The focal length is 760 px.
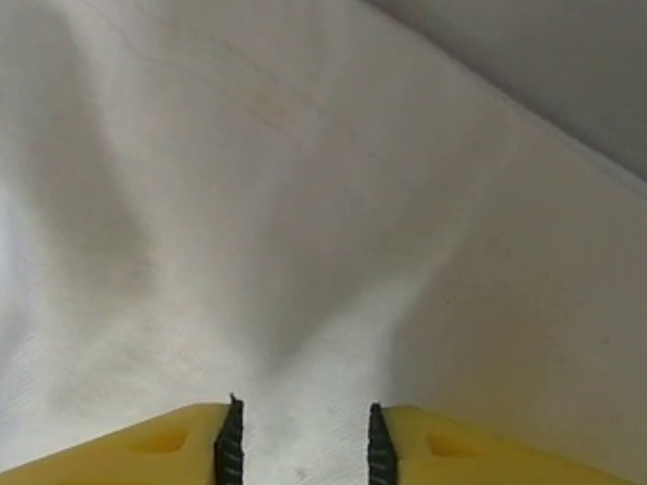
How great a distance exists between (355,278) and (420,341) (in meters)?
0.011

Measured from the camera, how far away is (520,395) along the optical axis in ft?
0.303

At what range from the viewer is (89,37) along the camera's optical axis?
9.9 centimetres

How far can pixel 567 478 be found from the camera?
0.243ft

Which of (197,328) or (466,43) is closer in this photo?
(466,43)

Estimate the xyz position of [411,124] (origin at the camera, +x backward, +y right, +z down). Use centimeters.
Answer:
(-8.2, 0.9, -1.3)

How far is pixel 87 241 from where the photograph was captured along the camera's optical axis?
0.115m

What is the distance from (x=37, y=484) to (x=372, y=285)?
44mm

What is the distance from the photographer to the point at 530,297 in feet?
0.280

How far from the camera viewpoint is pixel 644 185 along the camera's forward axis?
0.239ft

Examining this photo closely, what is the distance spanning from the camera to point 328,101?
86 mm

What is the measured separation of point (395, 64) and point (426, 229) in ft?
0.065

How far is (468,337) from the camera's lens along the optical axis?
92 millimetres

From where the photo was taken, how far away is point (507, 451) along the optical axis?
0.080m

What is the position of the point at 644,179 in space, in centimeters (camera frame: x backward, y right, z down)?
(-7.2, 3.0, -0.6)

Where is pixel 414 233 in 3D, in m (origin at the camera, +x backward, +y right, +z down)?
(-0.089, 0.011, -0.001)

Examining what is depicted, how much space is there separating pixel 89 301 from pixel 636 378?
0.262 ft

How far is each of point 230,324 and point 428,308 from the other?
0.107ft

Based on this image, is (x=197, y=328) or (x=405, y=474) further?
(x=197, y=328)
